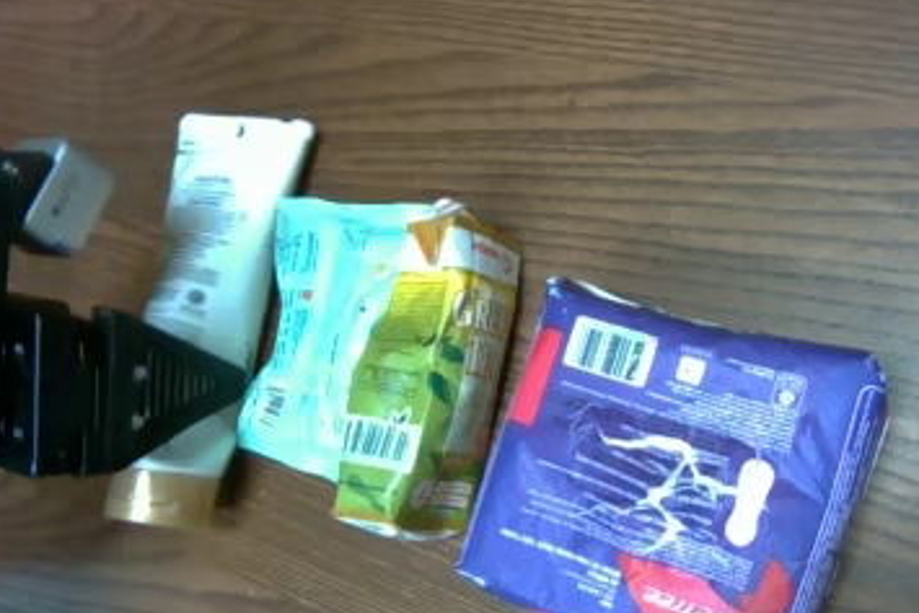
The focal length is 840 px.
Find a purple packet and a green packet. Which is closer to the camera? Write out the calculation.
Purple packet: at (679, 469), depth ≈ 28.8 cm
Green packet: at (374, 391), depth ≈ 34.4 cm
Comparison: 28.8 < 34.4
Closer to the camera: purple packet
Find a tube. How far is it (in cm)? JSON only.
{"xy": [242, 153], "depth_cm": 42.1}
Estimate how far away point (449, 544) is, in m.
0.387
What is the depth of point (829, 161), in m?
0.337
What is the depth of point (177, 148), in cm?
43.1
